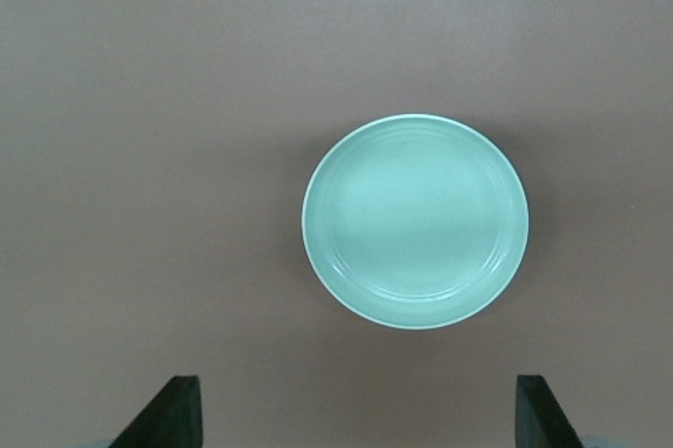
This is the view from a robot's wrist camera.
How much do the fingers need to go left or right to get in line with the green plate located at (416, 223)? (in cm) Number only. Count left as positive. -3
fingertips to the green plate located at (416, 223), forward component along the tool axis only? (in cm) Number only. 32
